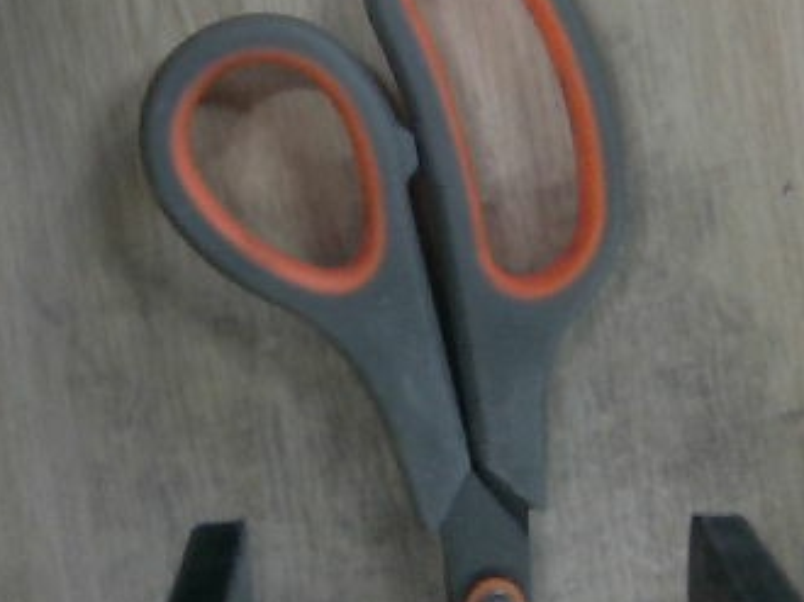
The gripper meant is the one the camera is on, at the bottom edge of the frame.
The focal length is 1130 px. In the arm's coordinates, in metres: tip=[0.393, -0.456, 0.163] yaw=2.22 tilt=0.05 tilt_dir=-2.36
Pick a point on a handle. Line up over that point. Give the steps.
Handle: pixel (510, 318)
Where the gripper would land: (455, 488)
Gap right in the image ≈ 0.010 m
Gap up in the image ≈ 0.030 m
Image right, in the arm's axes = (cos(yaw), sin(yaw)) = (cos(2.22), sin(2.22)) = (-0.605, 0.797)
Image up, in the arm's axes = (-sin(yaw), cos(yaw)) = (-0.797, -0.605)
Move = gap right · image right + gap up · image up = 0.010 · (-0.605, 0.797) + 0.030 · (-0.797, -0.605) = (-0.030, -0.010) m
Goal = tip + move = (0.393, -0.456) + (-0.030, -0.010) = (0.363, -0.466) m
Distance to move = √((-0.030)² + (-0.010)²) = 0.032 m
Already lined up (within 0.02 m)? 0.032 ≥ 0.02, so no
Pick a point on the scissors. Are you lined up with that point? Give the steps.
Scissors: pixel (451, 347)
Where the gripper would land: (455, 488)
Gap right in the image ≈ 0.000 m
Gap up in the image ≈ 0.025 m
Image right, in the arm's axes = (cos(yaw), sin(yaw)) = (cos(2.22), sin(2.22)) = (-0.605, 0.797)
Image up, in the arm's axes = (-sin(yaw), cos(yaw)) = (-0.797, -0.605)
Move = gap right · image right + gap up · image up = 0.000 · (-0.605, 0.797) + 0.025 · (-0.797, -0.605) = (-0.020, -0.015) m
Goal = tip + move = (0.393, -0.456) + (-0.020, -0.015) = (0.373, -0.471) m
Distance to move = √((-0.020)² + (-0.015)²) = 0.025 m
Lined up (within 0.02 m)? 0.025 ≥ 0.02, so no
